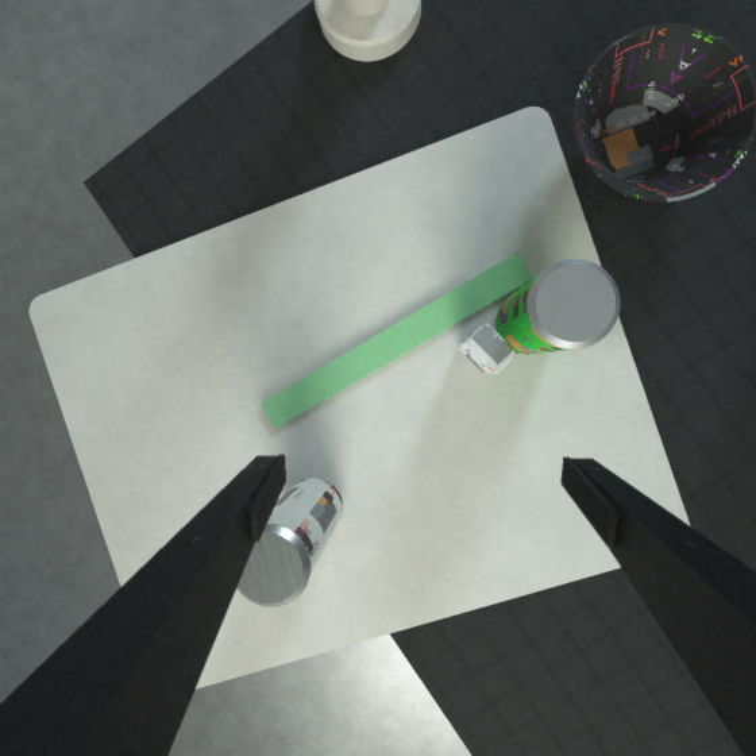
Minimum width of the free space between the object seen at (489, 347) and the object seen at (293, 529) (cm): 16
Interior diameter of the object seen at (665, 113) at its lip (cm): 12
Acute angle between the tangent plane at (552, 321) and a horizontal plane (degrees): 0
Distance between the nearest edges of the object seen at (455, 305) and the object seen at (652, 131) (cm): 8
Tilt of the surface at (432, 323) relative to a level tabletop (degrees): 0
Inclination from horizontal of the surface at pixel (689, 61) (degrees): 58
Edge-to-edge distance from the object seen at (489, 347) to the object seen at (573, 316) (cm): 1
